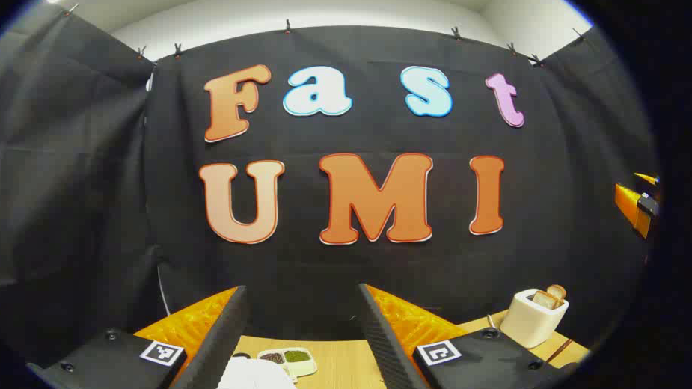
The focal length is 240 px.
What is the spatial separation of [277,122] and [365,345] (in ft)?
2.90

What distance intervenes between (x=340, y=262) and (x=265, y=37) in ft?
3.50

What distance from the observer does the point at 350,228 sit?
691 mm

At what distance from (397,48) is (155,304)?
5.137 feet

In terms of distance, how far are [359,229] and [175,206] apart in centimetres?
72.0

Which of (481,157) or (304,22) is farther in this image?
(304,22)

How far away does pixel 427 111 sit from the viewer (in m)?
0.75

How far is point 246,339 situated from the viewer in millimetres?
607

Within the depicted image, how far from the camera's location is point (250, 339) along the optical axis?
0.61 meters

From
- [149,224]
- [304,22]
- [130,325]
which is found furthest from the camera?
[304,22]

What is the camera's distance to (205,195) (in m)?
0.77

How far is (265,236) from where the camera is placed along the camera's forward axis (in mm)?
727

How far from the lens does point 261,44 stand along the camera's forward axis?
2.589 ft

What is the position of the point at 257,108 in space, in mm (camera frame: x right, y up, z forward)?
(-303, 349, 757)

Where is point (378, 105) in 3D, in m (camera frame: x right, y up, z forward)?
(0.117, 0.334, 0.744)

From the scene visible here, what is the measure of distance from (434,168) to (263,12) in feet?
4.22

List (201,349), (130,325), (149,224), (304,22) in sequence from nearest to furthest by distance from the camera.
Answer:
1. (201,349)
2. (130,325)
3. (149,224)
4. (304,22)

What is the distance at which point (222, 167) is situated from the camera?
75.0 centimetres

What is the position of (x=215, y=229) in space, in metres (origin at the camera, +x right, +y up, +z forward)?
(-0.458, -0.144, 0.746)

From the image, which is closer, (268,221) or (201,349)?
(201,349)

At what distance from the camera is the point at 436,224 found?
705 millimetres

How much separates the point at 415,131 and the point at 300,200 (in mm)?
448
